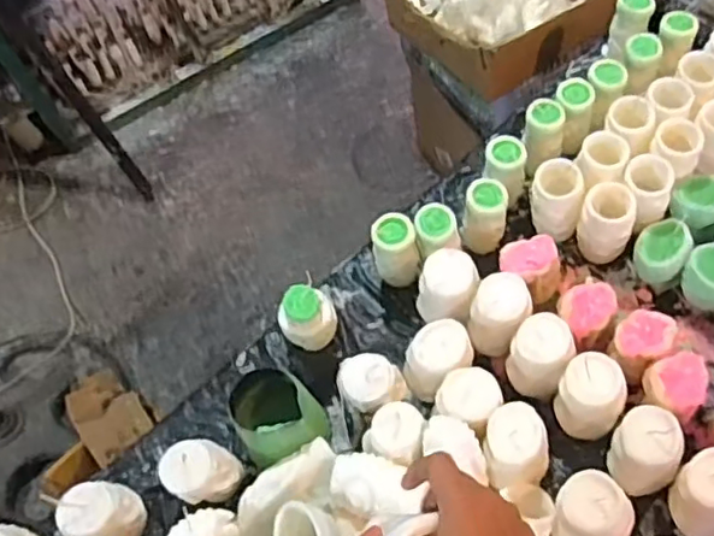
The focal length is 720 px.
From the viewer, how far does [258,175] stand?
188.3cm

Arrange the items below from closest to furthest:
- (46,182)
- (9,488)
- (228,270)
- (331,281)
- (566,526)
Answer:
1. (566,526)
2. (331,281)
3. (9,488)
4. (228,270)
5. (46,182)

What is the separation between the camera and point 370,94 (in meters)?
1.97

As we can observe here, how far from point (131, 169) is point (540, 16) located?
1.08 metres

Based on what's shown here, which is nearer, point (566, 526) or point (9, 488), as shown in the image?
point (566, 526)

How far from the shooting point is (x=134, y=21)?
2.04 m

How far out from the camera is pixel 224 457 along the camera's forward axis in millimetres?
772

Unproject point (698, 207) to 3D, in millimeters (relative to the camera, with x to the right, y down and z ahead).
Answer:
(413, -73, 820)

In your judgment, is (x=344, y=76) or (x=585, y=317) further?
(x=344, y=76)

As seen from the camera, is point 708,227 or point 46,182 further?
point 46,182

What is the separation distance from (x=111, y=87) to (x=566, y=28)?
133.2 cm

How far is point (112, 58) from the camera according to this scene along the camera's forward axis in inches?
78.73

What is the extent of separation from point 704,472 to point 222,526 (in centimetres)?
46.8

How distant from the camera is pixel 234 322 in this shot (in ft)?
5.54

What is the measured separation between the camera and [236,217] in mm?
1834

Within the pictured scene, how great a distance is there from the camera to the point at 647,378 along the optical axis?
0.74 meters

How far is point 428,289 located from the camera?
2.639 feet

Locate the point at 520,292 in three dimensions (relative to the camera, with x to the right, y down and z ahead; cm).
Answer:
(18.4, 2.6, 77.9)

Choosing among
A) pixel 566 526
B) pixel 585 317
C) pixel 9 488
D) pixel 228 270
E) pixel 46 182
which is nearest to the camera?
pixel 566 526

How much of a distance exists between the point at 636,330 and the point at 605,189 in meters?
0.18

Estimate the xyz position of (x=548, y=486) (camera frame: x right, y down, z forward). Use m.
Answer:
(0.209, 0.235, 0.758)

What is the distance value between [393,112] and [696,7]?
0.98m

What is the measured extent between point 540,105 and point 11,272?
1408 mm
